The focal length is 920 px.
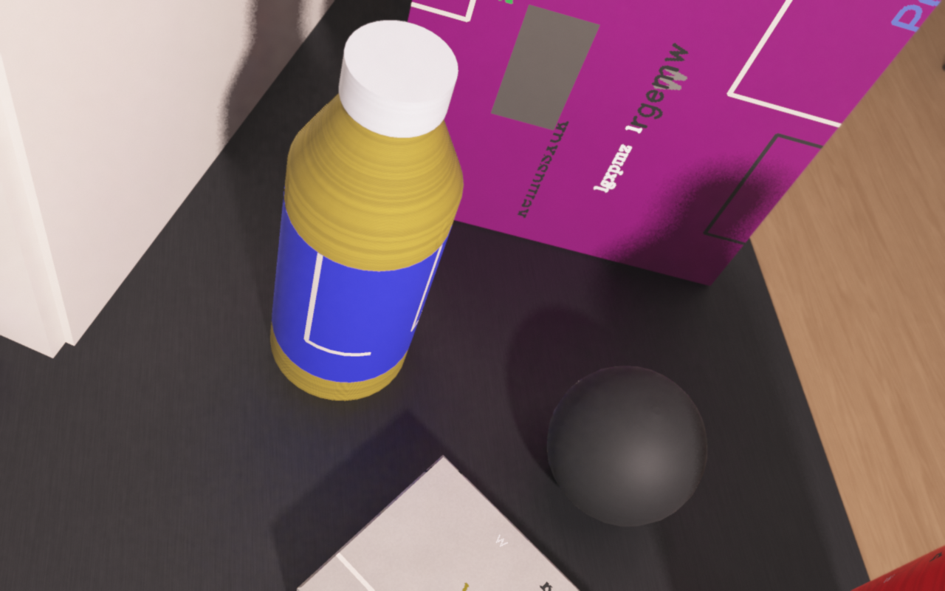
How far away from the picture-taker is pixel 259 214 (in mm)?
383

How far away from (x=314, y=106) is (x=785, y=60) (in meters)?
0.21

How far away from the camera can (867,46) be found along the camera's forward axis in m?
0.30

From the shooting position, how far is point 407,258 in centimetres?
27.4

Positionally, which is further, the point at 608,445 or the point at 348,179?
the point at 608,445

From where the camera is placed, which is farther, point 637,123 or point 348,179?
point 637,123

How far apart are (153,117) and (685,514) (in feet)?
0.80

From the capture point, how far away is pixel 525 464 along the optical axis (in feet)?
1.15

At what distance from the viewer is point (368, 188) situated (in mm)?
253

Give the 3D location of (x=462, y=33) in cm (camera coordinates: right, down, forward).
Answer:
(-0.3, -9.1, 32.0)

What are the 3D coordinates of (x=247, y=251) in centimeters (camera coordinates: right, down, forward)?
(-9.1, -1.8, 37.2)

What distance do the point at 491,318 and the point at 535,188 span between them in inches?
2.23

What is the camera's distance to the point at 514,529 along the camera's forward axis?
30.2cm

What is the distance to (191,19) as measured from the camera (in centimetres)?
31.2

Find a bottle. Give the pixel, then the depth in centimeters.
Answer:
(366, 214), 25.8 centimeters

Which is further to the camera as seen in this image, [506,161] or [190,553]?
[506,161]

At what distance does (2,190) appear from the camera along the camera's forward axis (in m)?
0.25

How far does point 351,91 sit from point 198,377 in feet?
0.48
